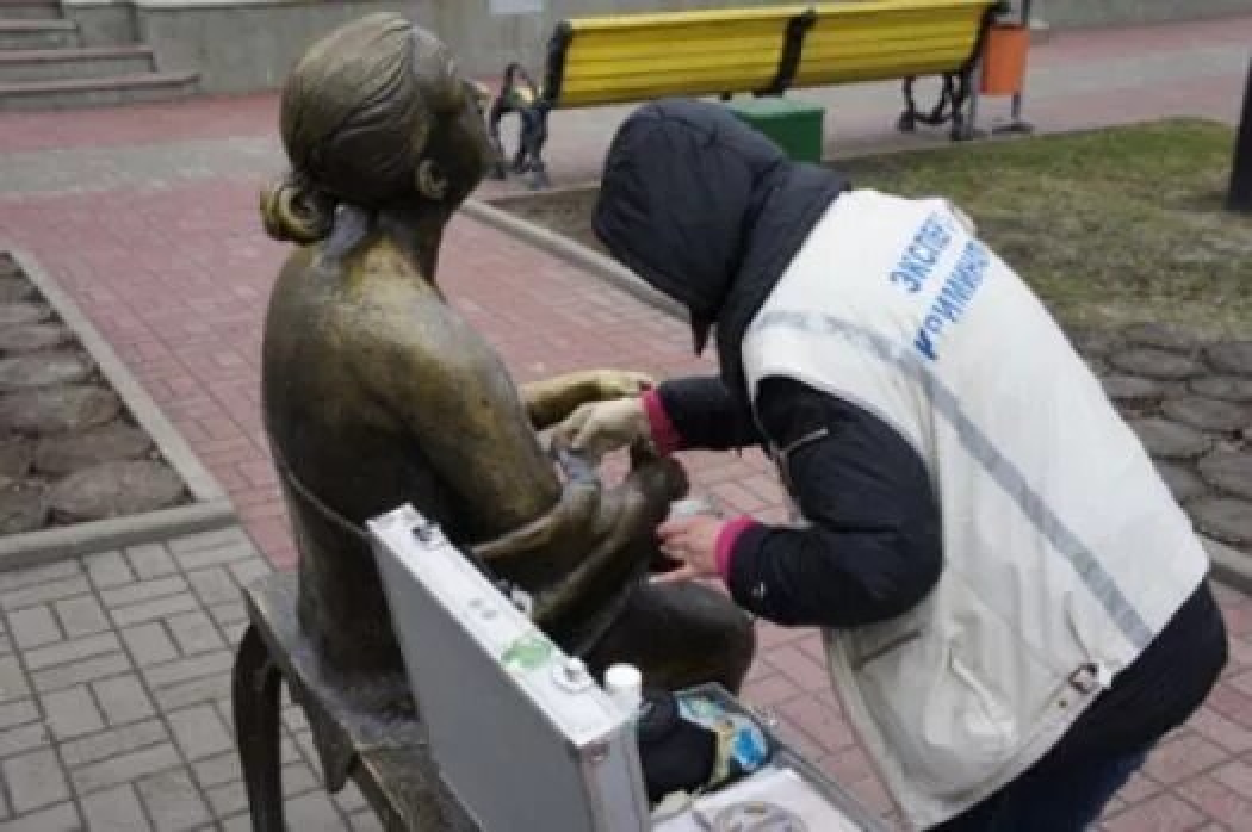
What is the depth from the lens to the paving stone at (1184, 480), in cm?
505.3
